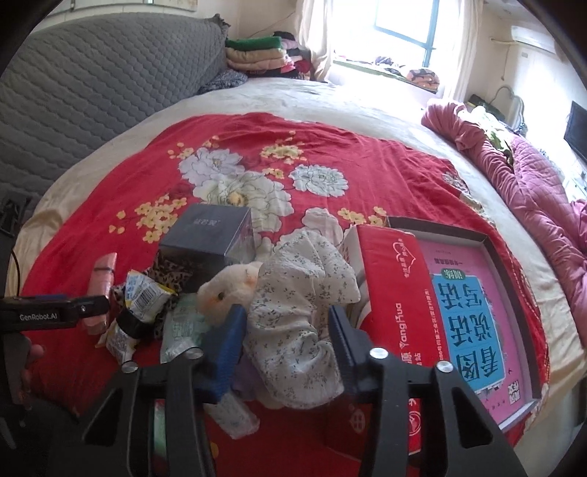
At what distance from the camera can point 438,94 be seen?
1.906 meters

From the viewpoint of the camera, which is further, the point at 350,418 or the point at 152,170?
the point at 152,170

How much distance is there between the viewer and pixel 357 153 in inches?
19.02

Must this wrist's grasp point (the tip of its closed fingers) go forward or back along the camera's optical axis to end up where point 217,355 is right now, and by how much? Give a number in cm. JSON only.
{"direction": "back", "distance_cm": 5.4}

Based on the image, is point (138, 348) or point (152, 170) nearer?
point (138, 348)

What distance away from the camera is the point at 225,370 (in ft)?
0.245

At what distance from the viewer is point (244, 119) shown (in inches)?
20.99

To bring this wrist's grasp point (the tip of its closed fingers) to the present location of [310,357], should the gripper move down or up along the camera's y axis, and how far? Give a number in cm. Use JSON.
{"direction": "down", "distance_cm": 2.0}

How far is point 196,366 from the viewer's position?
68 millimetres

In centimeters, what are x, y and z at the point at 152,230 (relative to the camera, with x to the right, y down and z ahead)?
(-19.2, -2.9, 27.5)

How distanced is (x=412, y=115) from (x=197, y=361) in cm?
150.5

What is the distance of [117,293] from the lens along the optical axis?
0.185 meters

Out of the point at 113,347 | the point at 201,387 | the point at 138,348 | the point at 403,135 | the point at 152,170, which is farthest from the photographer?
the point at 403,135

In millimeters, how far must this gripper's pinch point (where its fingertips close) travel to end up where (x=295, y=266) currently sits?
28

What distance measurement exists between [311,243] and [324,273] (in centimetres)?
2.2

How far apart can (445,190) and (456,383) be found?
508 millimetres

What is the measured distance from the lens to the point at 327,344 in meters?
0.117

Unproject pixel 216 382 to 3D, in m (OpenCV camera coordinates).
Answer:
(-0.025, 0.045, 0.065)

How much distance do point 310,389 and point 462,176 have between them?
75.4 centimetres

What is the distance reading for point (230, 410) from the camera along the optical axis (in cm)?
11.3

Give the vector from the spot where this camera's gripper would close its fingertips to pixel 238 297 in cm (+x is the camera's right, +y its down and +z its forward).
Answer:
(-3.2, -0.9, 0.4)

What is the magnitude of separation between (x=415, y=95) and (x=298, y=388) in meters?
3.216

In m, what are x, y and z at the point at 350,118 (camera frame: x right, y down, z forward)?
(0.226, -0.489, 0.712)

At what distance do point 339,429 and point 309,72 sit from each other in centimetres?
267.4

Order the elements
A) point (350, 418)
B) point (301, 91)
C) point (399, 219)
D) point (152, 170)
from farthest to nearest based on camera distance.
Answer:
1. point (301, 91)
2. point (152, 170)
3. point (399, 219)
4. point (350, 418)

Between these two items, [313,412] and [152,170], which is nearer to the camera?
[313,412]

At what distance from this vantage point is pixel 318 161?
441 mm
